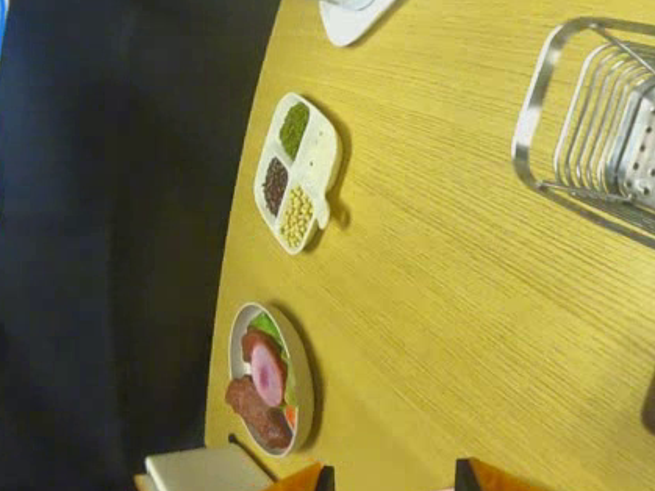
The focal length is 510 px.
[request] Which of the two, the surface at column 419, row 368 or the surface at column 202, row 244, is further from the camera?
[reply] the surface at column 202, row 244
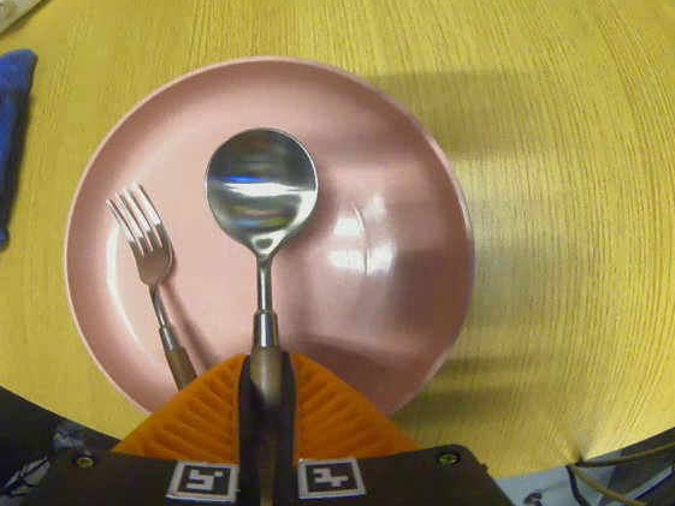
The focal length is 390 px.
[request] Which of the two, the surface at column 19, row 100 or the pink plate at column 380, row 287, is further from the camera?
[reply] the surface at column 19, row 100
